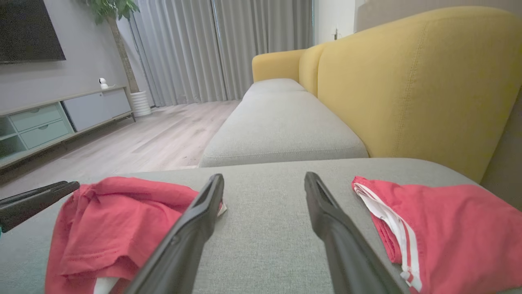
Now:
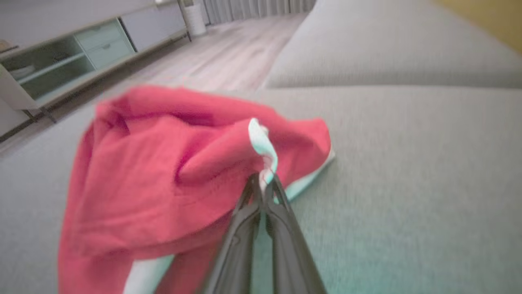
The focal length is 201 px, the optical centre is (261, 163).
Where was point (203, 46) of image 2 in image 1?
[148, 125]
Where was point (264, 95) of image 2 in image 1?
[192, 174]
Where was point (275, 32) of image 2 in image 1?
[214, 114]
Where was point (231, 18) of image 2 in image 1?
[176, 103]
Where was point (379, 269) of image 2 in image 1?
[238, 260]
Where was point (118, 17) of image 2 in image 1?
[60, 101]
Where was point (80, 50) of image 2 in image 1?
[12, 131]
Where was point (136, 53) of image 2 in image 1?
[75, 133]
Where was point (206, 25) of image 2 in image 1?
[151, 107]
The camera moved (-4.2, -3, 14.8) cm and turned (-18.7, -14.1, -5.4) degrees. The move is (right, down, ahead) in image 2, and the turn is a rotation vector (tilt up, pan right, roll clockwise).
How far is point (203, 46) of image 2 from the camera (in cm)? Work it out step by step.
In image 1: (148, 125)
Lens distortion: small
Corrected for the turn = (148, 125) rotated by (18.7, 14.1, 5.4) degrees = (204, 49)
Parallax in y = 49 - 46 = 3 px, too small to triangulate
Estimated depth ≈ 238.5 cm
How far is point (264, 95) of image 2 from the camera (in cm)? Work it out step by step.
In image 1: (192, 174)
Lens distortion: small
Corrected for the turn = (192, 174) rotated by (18.7, 14.1, 5.4) degrees = (245, 104)
Parallax in x = 245 - 264 = -19 px
Pixels from centre = 245 - 261 = -16 px
Depth = (focal length × move right - pixels from centre × move ahead) / parallax = (201 × (-4.2) - (-16) × 14.8) / (-19) = (-844.2 - (-236.8)) / (-19) = -607.4 / (-19) = 32.0 cm
